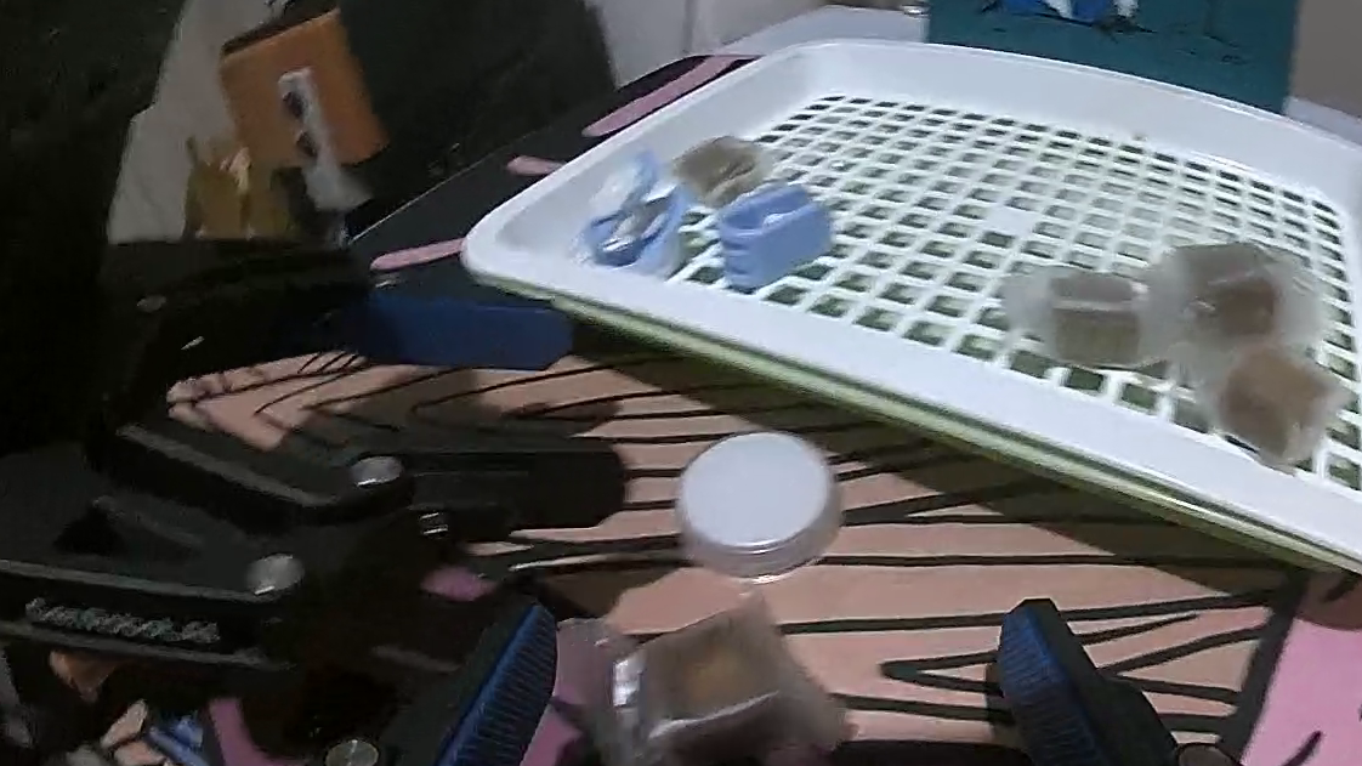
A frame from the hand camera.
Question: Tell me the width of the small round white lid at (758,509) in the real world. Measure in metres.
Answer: Around 0.037 metres

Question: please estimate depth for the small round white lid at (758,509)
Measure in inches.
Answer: Around 6.7 inches

